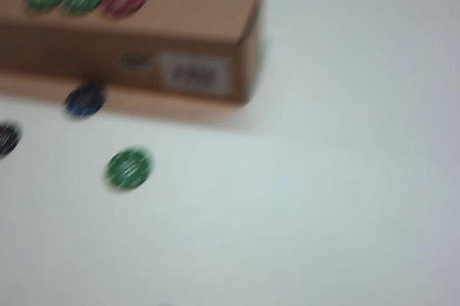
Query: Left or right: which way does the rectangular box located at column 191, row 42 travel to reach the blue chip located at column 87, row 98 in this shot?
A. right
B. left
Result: B
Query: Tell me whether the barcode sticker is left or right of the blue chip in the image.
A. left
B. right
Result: B
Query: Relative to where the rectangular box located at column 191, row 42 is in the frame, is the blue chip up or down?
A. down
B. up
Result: A
